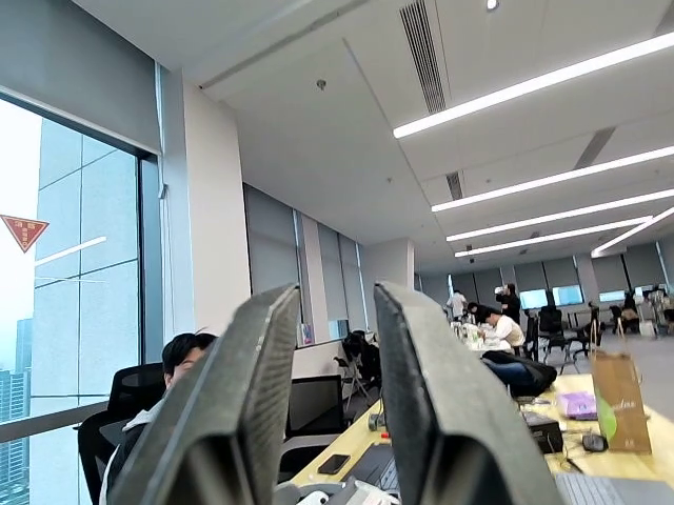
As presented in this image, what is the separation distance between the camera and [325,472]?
1.016 meters

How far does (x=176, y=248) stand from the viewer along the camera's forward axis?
5.627 ft

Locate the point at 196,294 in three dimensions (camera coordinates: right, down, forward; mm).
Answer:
(-717, 114, 1635)

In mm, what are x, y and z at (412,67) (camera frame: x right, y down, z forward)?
(521, -1409, 2213)

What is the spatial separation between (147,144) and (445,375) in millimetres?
2312

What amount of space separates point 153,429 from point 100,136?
7.282ft

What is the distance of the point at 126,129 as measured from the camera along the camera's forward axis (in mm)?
1811

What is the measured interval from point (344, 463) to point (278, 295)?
1.165 m

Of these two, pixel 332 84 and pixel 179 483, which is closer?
pixel 179 483

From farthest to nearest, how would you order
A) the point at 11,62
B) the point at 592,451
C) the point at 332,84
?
the point at 332,84 → the point at 11,62 → the point at 592,451

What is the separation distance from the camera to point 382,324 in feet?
0.278

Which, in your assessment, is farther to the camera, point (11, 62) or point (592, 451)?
point (11, 62)

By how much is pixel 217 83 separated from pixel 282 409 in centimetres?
246.2

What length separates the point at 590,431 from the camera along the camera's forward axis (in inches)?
42.36

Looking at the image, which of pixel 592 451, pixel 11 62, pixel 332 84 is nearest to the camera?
pixel 592 451

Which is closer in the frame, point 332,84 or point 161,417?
point 161,417

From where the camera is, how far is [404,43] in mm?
2022

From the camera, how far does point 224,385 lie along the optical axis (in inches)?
2.49

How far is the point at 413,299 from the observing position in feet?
0.262

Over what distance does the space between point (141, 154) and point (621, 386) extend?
2526 millimetres

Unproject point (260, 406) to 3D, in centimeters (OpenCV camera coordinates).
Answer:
(-1.5, 2.7, 6.5)

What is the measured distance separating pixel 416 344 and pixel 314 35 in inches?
86.34

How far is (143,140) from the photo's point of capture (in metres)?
1.889
